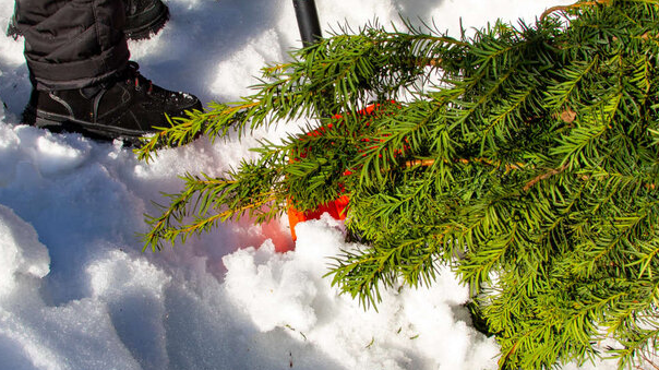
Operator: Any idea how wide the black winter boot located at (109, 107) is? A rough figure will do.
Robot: 0.1 metres
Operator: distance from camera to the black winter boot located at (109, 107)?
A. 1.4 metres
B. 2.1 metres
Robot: A
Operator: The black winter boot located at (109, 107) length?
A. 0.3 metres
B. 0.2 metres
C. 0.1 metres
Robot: A
